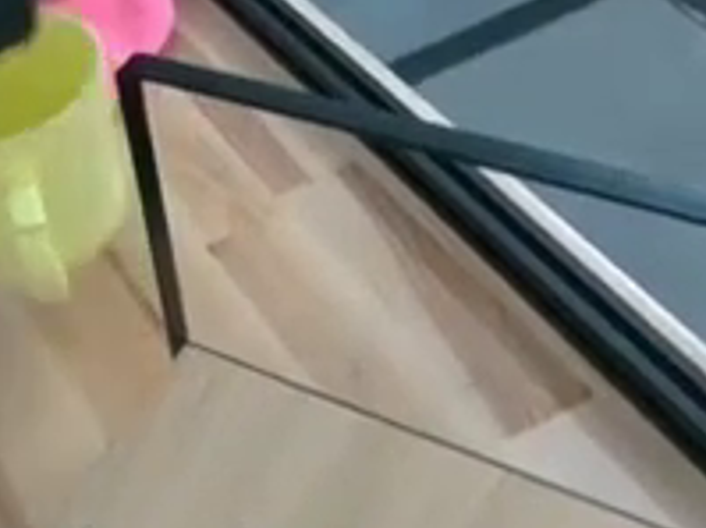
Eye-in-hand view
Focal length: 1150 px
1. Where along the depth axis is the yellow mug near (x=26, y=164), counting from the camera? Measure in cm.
41.9
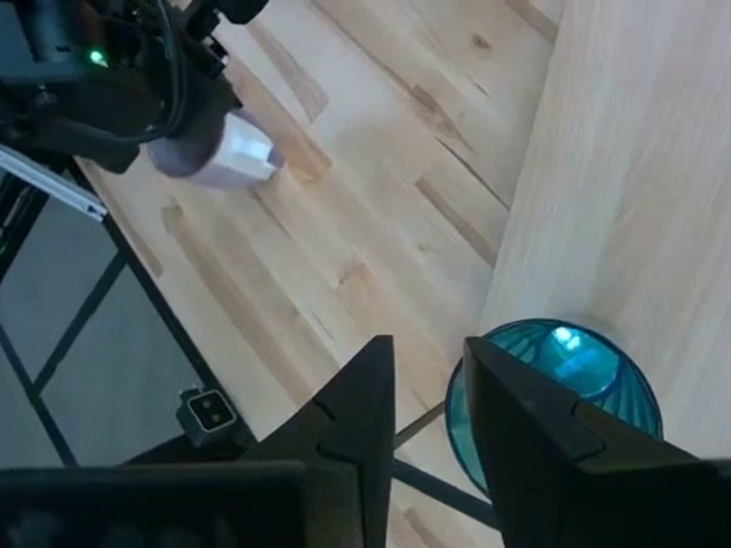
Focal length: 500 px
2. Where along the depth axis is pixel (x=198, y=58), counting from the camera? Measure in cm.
32.6
